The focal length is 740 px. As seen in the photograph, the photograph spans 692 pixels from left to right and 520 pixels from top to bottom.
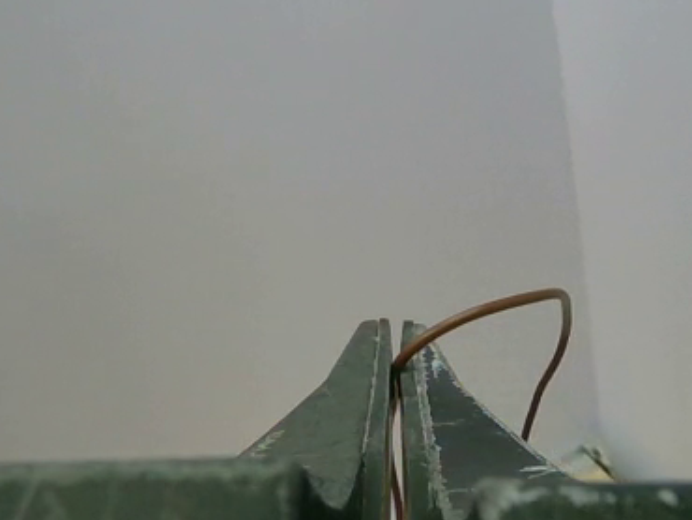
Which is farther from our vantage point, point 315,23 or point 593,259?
point 593,259

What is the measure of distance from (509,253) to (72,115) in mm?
396

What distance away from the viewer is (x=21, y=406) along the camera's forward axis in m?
0.592

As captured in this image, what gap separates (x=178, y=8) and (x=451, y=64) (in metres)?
0.221

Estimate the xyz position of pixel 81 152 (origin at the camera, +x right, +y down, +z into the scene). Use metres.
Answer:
(-0.187, -0.077, 0.536)

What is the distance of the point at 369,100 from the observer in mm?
593

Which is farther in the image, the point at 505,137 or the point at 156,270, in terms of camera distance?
the point at 505,137

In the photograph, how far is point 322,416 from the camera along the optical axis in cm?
9.4

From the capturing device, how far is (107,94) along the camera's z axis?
528 millimetres

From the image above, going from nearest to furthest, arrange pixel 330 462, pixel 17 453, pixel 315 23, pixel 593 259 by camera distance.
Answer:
pixel 330 462 < pixel 315 23 < pixel 17 453 < pixel 593 259

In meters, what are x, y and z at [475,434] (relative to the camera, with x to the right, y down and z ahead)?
(0.016, 0.021, 0.087)

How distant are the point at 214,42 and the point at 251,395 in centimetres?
30.2

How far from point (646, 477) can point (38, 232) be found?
622mm

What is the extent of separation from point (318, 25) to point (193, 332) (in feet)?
0.871

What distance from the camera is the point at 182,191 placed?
1.874 ft

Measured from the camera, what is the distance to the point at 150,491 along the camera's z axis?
0.112 ft

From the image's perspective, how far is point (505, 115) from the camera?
63.7 cm

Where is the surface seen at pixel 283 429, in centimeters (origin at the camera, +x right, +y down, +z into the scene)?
(-0.8, 2.1, 9.2)

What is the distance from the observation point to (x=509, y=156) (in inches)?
25.74

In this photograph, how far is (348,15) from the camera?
562 millimetres

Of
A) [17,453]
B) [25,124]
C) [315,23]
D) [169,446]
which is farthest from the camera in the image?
[169,446]

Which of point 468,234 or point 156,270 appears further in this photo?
point 468,234

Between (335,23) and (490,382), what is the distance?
39.0 cm
